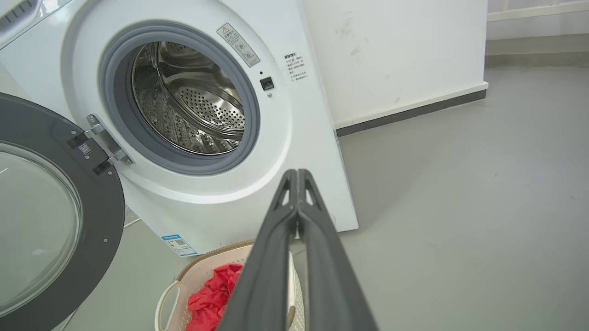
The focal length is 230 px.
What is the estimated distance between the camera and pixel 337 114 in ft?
3.532

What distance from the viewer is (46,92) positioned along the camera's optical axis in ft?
1.523

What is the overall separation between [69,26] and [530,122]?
4.441 ft

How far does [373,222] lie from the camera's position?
699 mm

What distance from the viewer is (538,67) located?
1057 mm

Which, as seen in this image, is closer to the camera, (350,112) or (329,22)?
(329,22)

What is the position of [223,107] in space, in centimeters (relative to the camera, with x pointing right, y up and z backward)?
(-26.5, 21.7, -88.2)

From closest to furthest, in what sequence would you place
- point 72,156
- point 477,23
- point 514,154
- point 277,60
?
1. point 277,60
2. point 72,156
3. point 514,154
4. point 477,23

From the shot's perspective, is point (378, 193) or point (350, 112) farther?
point (350, 112)

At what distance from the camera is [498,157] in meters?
0.727

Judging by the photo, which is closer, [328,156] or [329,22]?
[328,156]

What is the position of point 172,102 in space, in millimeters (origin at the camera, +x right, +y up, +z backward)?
(-452, 229, -857)

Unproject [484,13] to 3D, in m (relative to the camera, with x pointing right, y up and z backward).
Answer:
(0.735, 0.573, -0.830)

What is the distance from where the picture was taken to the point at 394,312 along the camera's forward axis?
0.491 metres

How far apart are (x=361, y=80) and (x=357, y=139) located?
27.0 cm

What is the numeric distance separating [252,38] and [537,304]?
2.429 ft

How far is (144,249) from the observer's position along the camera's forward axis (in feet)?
3.187

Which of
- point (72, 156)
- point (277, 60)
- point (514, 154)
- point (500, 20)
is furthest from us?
point (500, 20)

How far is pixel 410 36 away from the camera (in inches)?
35.04

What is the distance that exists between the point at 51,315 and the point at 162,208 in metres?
0.307

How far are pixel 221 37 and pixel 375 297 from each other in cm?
64.2

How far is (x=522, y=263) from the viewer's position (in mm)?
475

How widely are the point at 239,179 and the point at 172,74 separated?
53.1cm
